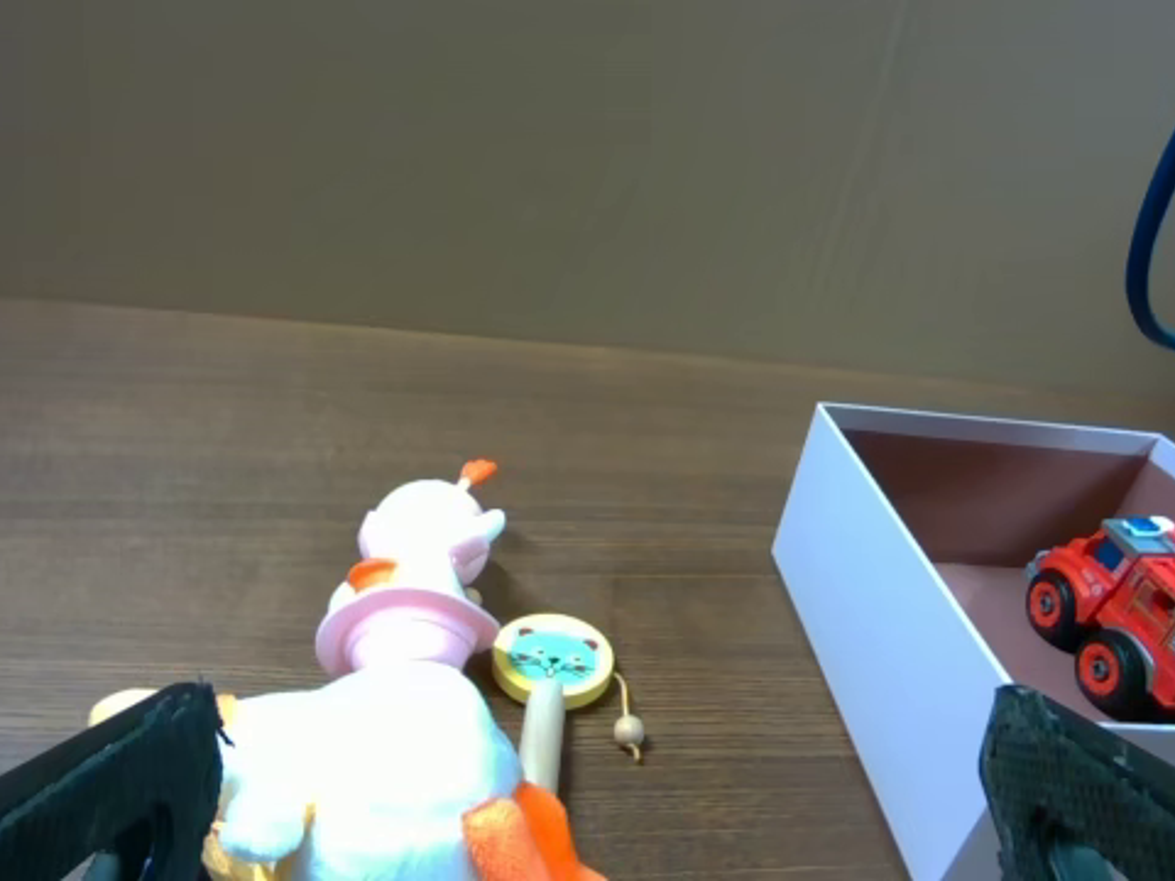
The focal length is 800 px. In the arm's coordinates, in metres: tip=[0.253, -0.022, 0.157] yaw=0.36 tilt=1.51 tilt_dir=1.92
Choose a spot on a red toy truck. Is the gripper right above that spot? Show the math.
Red toy truck: at (1139, 603)
Going straight down, the gripper lands: below the picture
Gap right in the picture ≈ 0.254 m
Gap up in the picture ≈ 0.199 m
Picture right, in the arm's axes = (cos(yaw), sin(yaw)) = (cos(0.36), sin(0.36)) = (0.936, 0.352)
Picture up, in the arm's axes = (-sin(yaw), cos(yaw)) = (-0.352, 0.936)
Move = gap right × picture right + gap up × picture up = 0.254 × (0.936, 0.352) + 0.199 × (-0.352, 0.936) = (0.168, 0.276) m
New position = tip + move = (0.253, -0.022) + (0.168, 0.276) = (0.421, 0.254) m
Distance to move = √(0.168² + 0.276²) = 0.323 m
Lined up (within 0.02 m)? 0.323 ≥ 0.02, so no
